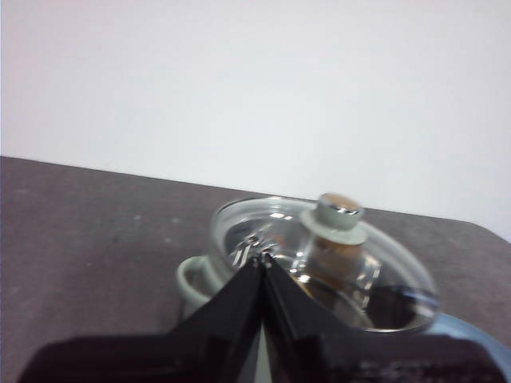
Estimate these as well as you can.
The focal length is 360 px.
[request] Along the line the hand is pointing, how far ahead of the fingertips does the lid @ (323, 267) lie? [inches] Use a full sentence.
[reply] Projected onto the approach axis, the distance from the fingertips to the lid @ (323, 267) comes to 8.6 inches.
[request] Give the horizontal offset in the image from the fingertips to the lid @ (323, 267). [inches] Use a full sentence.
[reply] The side offset from the fingertips to the lid @ (323, 267) works out to 2.6 inches right.
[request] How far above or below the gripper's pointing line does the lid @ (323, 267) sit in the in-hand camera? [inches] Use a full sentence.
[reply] Relative to where the jaws point in the wrist view, the lid @ (323, 267) is 5.5 inches down.
